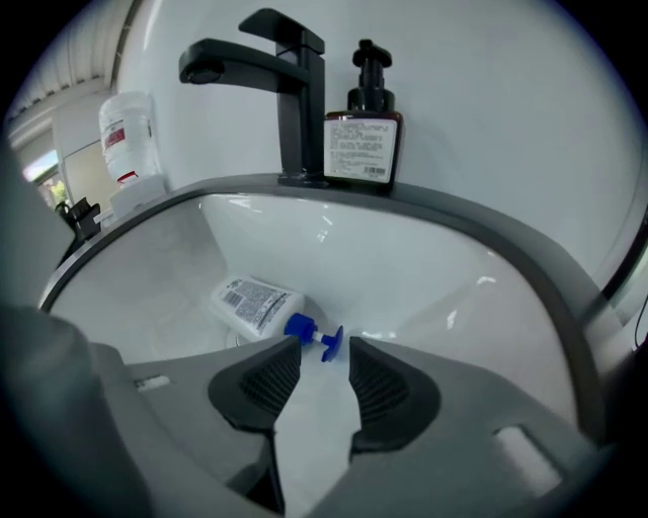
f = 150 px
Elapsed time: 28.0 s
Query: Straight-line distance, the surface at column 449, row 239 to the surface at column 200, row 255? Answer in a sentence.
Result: distance from the surface at column 449, row 239 to the surface at column 200, row 255 is roughly 12.6 inches
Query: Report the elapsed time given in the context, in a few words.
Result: 28.0 s
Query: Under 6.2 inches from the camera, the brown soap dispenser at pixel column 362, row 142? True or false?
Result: True
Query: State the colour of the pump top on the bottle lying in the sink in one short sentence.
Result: The pump top is blue.
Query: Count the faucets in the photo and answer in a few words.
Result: One faucet
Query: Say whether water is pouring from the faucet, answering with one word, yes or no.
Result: No
